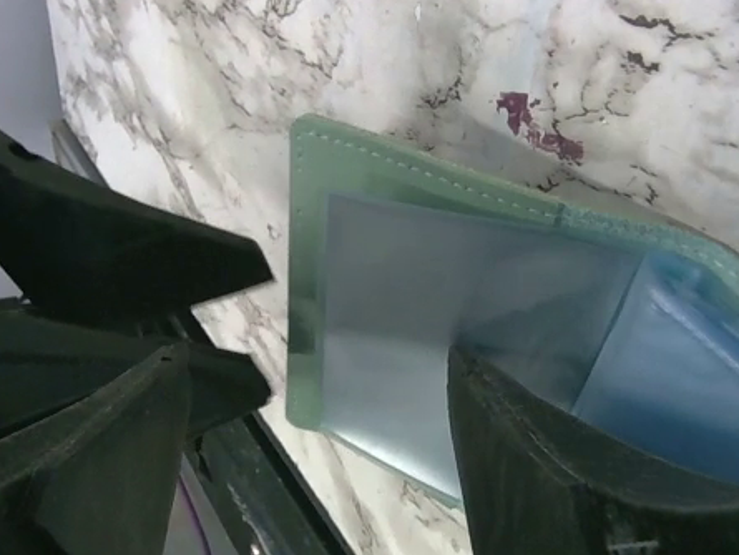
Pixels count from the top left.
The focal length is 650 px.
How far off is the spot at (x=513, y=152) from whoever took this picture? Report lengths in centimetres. 14.8
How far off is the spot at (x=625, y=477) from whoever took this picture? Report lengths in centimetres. 7.5
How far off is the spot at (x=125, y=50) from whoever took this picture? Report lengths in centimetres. 37.7
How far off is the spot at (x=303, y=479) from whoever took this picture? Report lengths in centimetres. 32.2
